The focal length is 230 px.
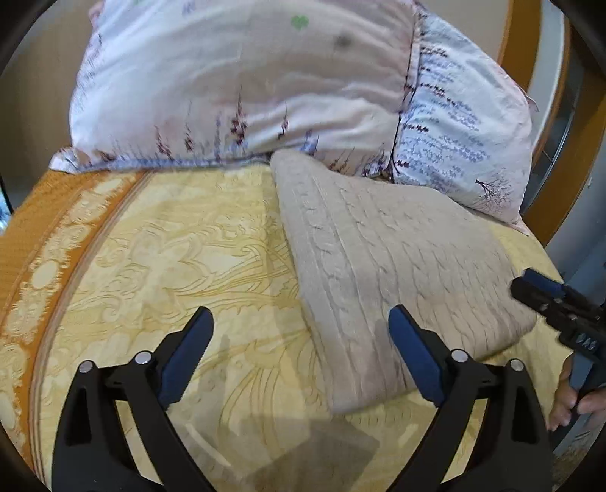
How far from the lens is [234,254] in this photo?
186mm

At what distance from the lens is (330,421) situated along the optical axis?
4.35 inches

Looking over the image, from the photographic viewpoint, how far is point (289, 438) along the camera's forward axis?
0.099 m

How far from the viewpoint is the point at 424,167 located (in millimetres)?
306

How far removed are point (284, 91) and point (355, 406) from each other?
0.306 meters

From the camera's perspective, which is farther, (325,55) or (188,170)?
(188,170)

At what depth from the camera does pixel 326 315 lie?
12.1 cm

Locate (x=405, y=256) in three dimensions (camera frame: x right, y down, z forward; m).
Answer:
(0.068, 0.006, 0.144)

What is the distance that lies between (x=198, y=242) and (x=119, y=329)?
0.100 meters

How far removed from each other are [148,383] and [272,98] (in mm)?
290

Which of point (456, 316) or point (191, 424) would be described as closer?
point (191, 424)

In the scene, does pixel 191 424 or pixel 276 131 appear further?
pixel 276 131

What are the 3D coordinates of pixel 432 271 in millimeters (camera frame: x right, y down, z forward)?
(92, 17, 145)

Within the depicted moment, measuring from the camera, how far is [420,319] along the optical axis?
127mm

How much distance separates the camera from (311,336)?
15.0 cm

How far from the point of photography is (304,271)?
14.1 centimetres

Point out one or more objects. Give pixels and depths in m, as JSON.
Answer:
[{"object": "yellow patterned bedspread", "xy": [189, 246], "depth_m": 0.183}]

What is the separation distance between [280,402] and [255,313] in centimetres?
6.3
